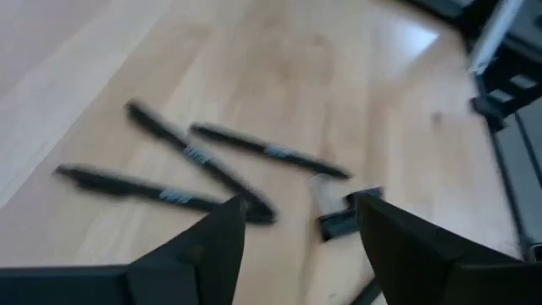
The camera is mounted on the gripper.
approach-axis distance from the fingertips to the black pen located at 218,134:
11.6 cm.
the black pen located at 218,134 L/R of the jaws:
Left.
